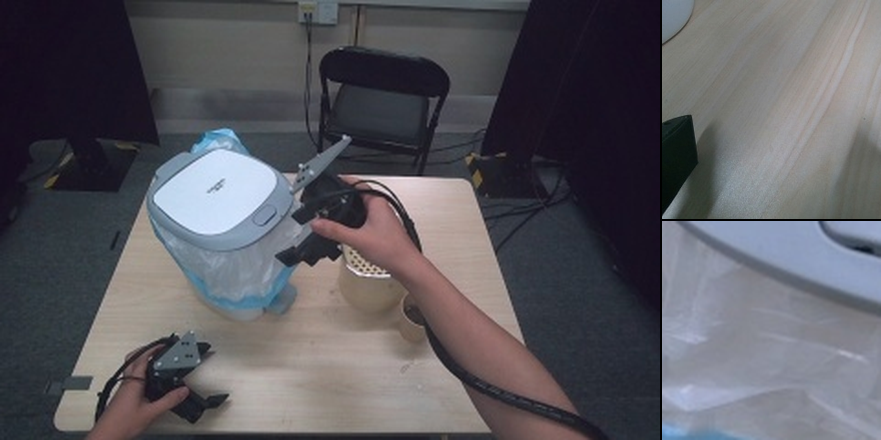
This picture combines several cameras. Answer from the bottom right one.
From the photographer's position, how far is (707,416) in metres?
0.168

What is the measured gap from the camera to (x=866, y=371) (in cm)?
13.4

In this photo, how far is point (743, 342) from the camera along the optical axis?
5.74 inches

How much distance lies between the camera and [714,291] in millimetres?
136

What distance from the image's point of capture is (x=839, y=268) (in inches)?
4.44

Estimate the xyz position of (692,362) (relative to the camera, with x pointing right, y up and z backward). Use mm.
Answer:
(-25, -10, -154)

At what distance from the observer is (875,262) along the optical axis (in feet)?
0.369

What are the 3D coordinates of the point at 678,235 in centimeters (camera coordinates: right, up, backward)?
(-2.6, 2.6, -13.6)

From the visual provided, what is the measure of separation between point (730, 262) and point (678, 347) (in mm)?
37

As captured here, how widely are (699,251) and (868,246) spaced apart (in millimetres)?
46

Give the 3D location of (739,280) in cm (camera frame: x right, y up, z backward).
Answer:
(-0.9, 1.3, -13.0)

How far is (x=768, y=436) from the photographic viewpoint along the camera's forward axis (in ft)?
0.550

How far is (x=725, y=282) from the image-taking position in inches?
5.22

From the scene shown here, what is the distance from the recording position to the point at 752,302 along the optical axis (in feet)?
0.442

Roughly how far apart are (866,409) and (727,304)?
49 mm

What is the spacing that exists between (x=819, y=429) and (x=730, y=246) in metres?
0.068
